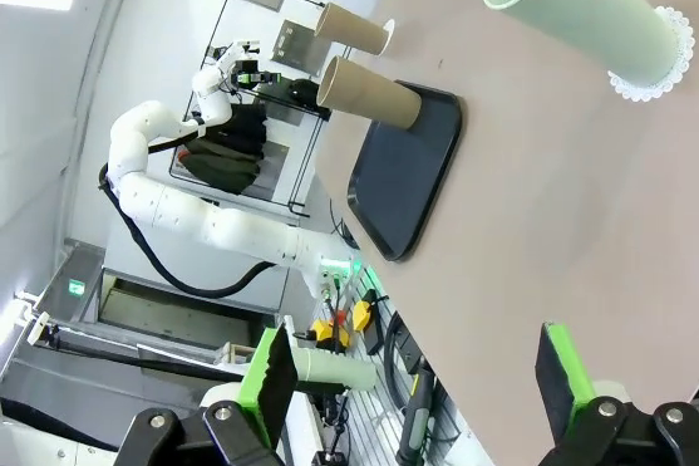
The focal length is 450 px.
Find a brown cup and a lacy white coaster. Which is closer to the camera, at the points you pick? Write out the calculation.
Brown cup: pixel (353, 88), depth ≈ 67.9 cm
Lacy white coaster: pixel (636, 93), depth ≈ 35.8 cm
Comparison: 35.8 < 67.9
Answer: lacy white coaster
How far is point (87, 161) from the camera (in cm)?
393.6
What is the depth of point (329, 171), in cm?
113.8
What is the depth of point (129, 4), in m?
3.566
